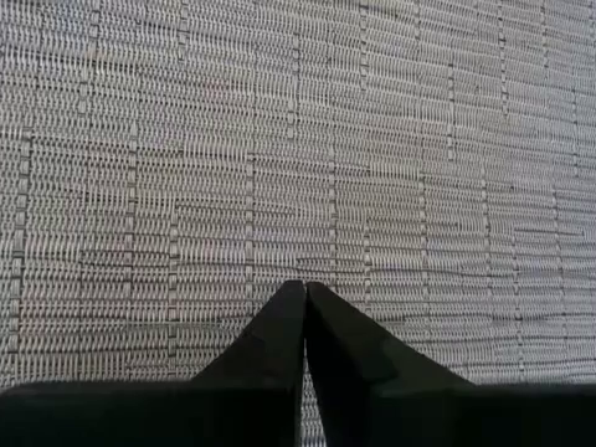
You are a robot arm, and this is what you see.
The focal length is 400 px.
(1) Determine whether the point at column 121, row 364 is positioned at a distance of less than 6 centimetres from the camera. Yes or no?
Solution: No.
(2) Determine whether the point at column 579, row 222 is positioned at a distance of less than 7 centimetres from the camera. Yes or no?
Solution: No.
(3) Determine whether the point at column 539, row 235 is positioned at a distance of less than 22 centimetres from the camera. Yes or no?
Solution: Yes.
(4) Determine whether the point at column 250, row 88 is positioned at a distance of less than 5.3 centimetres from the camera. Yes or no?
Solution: No.
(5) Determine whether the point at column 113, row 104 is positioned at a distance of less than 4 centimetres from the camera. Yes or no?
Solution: No.
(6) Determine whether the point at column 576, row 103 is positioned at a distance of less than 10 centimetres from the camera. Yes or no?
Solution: No.
